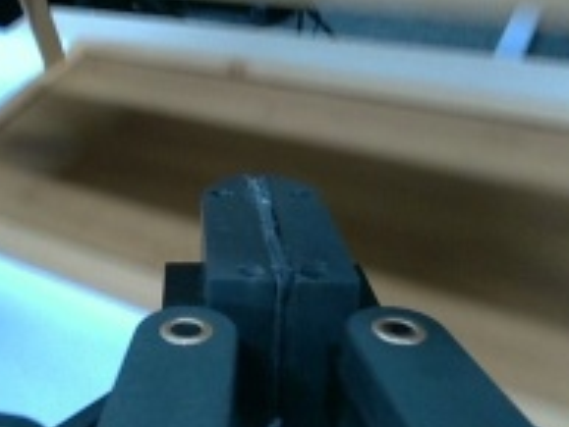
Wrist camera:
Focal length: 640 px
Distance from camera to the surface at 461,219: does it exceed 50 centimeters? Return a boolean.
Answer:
False
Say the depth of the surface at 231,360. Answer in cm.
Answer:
Approximately 6.6 centimeters
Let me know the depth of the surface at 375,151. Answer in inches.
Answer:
Approximately 15.6 inches
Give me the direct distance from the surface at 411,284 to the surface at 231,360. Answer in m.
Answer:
Approximately 0.263 meters
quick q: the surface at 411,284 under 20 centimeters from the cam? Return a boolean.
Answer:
False
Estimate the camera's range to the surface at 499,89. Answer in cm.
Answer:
Approximately 43.9 centimeters
